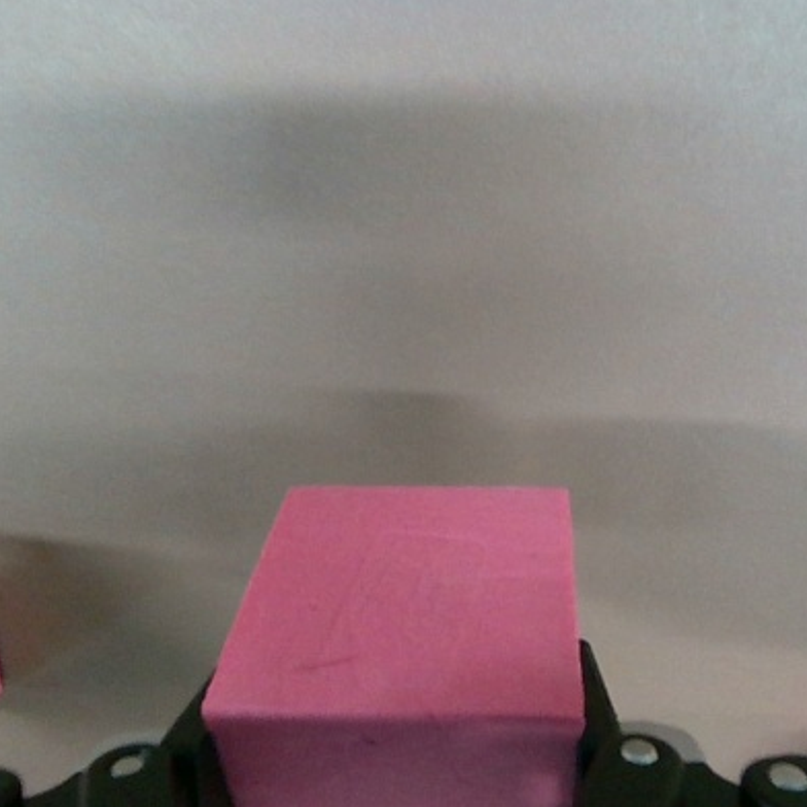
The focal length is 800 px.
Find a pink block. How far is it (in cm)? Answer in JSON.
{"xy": [396, 713], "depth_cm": 11.3}
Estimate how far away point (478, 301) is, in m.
0.230
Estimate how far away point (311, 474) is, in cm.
26.4
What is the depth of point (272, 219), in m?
0.233
